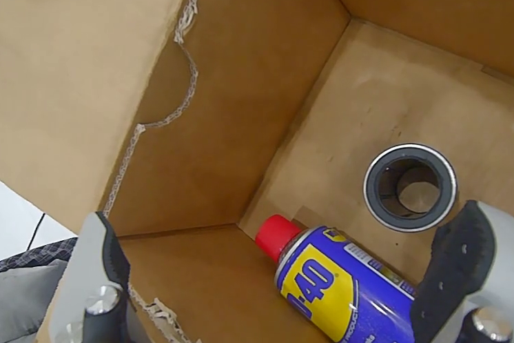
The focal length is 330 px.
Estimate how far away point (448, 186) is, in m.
0.191
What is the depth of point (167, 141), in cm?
20.5
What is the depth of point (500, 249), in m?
0.074
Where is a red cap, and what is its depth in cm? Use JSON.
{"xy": [277, 232], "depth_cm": 25.9}
